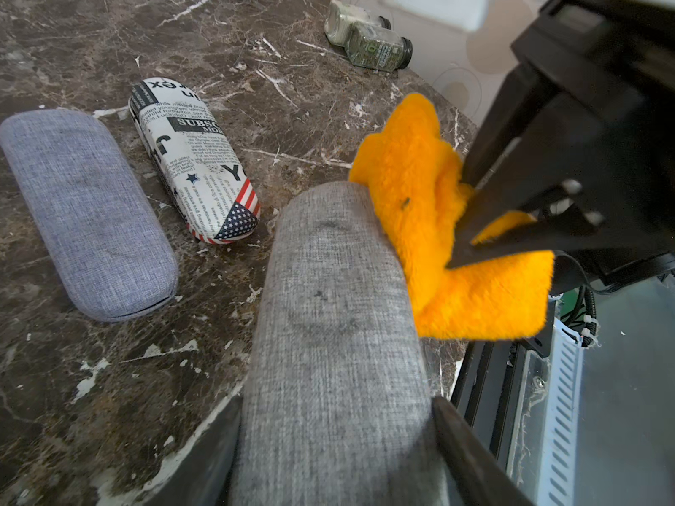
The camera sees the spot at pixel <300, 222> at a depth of 135 millimetres.
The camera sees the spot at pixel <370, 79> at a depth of 453 millimetres.
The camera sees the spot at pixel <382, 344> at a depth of 93 millimetres.
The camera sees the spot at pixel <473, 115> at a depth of 577 millimetres.
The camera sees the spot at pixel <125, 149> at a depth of 246 millimetres.
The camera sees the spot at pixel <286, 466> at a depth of 72 millimetres.
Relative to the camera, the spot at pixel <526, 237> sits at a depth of 130 millimetres.
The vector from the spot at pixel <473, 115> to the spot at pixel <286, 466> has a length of 661 millimetres.
